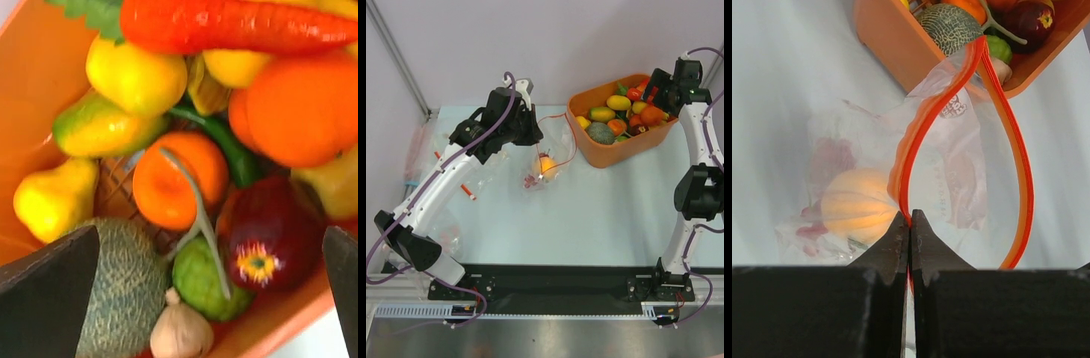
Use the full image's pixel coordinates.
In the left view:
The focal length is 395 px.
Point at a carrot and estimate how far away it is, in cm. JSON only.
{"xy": [235, 20], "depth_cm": 19.1}
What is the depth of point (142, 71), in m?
0.242
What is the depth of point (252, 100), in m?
0.212
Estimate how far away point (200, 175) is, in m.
0.311
